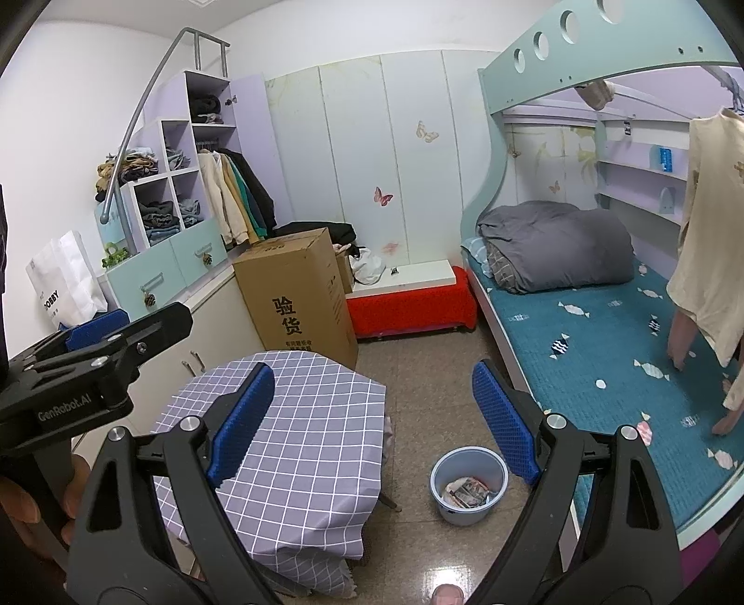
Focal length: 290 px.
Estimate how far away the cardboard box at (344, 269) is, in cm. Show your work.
True size ≈ 24.5 cm
Endpoints: (341, 253), (350, 292)
Size in the image = √((350 - 341)² + (292 - 253)²) = 40 px
Distance = focal length × true size / size in the image = 290 × 24.5 / 40 = 177.6 cm
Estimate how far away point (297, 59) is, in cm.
141.5
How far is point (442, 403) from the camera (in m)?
1.327
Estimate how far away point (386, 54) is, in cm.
138.0
